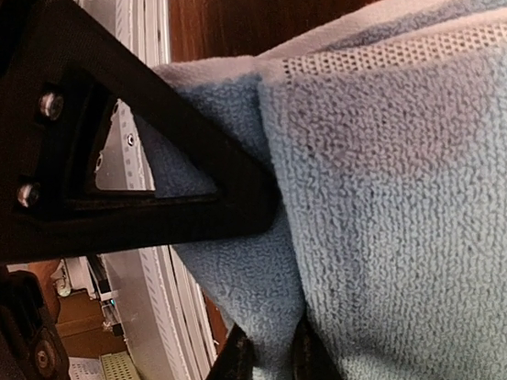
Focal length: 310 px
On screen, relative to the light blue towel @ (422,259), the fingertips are lower.
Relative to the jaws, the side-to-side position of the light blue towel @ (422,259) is 3 centimetres right.
